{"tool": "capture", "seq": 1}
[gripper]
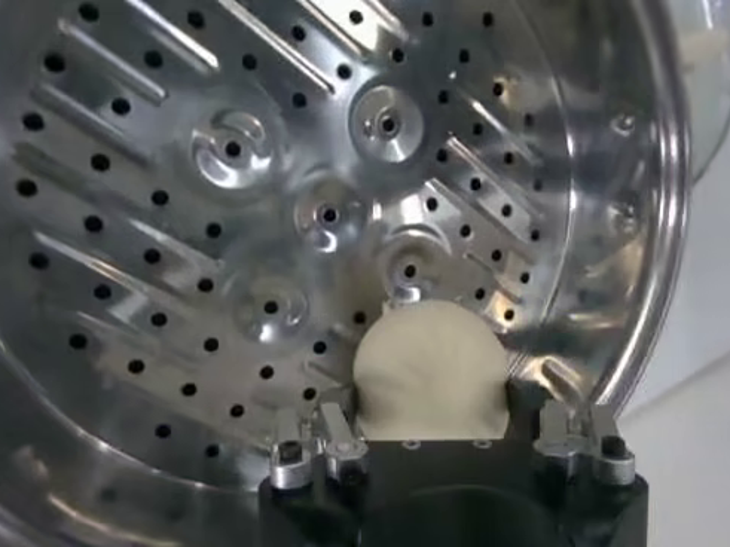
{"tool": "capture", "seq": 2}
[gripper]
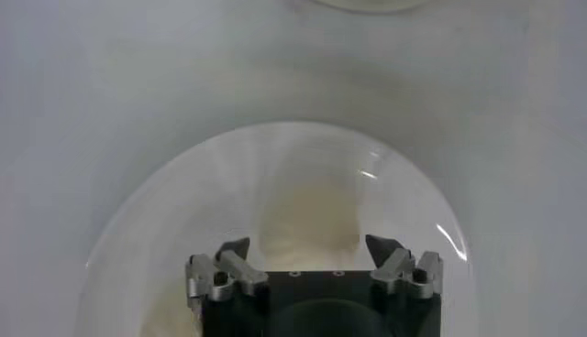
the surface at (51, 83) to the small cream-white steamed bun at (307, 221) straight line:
21.5 centimeters
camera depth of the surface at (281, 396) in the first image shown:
24.5 centimeters
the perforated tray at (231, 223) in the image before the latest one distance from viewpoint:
22.4 centimeters
